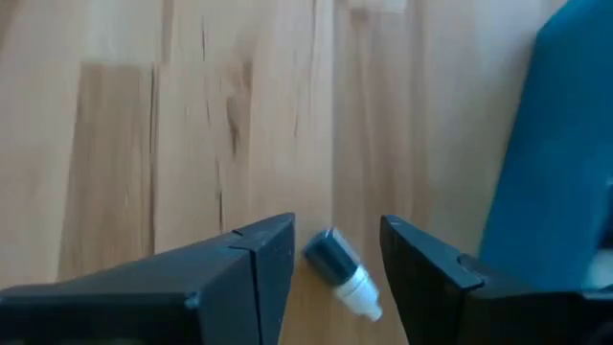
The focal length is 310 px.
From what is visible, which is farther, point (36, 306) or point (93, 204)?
point (93, 204)

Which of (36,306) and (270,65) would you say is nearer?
(36,306)

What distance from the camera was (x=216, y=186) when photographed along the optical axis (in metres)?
0.164

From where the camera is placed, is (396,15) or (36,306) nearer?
(36,306)

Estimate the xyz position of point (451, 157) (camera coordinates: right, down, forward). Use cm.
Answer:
(8.0, -0.9, 17.9)

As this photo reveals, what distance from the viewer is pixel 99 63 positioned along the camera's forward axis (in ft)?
0.540

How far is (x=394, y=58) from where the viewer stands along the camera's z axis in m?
0.182

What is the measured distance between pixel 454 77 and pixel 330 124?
0.266ft

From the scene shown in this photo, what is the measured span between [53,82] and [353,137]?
0.531 ft

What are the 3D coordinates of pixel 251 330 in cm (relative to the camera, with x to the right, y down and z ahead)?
(-1.1, 2.9, 5.8)

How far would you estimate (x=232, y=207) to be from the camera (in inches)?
6.44

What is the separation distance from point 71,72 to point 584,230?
24.7 cm

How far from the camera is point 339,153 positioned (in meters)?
0.172

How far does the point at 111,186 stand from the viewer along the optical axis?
0.521 ft

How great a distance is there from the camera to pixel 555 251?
12.5 centimetres

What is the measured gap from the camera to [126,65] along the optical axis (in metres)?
0.166
